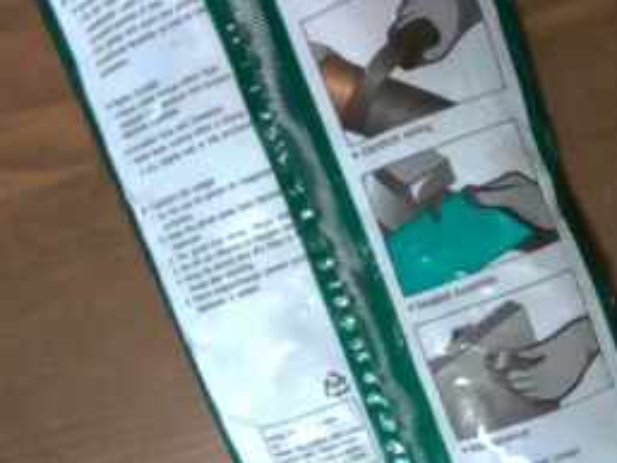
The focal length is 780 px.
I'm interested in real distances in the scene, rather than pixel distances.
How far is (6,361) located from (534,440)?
18.4cm

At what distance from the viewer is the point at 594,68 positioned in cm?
23.2

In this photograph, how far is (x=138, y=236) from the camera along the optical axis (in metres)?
0.261

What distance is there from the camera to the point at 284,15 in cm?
23.6

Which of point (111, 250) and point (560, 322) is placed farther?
point (111, 250)

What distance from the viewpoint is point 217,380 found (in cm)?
25.5

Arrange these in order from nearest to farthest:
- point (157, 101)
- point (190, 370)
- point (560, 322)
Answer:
1. point (560, 322)
2. point (157, 101)
3. point (190, 370)

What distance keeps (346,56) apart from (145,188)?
7.6 cm

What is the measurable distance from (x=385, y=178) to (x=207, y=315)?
72 mm

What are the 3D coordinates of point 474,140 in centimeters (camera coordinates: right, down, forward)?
(4.8, -2.6, 22.4)

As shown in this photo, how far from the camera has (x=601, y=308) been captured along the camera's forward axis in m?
0.221

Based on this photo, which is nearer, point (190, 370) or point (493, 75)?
point (493, 75)

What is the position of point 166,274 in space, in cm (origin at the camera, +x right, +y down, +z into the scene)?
(-4.4, 1.4, 25.7)

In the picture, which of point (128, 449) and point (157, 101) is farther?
point (128, 449)

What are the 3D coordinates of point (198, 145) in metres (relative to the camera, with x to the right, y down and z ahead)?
(-0.032, -0.025, 0.247)

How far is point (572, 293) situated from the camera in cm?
22.0

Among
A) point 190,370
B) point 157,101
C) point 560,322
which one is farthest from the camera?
point 190,370

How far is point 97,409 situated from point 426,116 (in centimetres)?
15.3

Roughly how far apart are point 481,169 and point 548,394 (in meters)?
0.070

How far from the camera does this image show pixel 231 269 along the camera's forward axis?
0.249 meters

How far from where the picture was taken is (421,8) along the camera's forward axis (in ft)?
0.744

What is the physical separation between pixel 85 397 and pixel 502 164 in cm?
16.5

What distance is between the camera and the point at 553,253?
0.221 m
